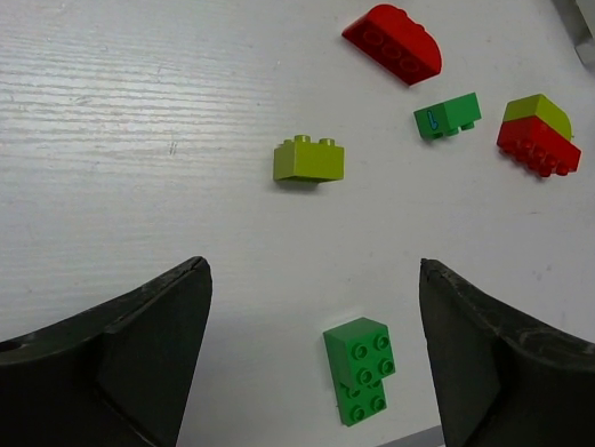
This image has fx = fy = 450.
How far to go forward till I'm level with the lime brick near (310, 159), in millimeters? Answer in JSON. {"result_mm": 103}
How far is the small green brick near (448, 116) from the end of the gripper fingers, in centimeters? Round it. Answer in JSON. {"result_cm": 19}
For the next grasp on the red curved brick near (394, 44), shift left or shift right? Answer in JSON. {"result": "right"}
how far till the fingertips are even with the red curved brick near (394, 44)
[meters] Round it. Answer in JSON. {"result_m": 0.19}
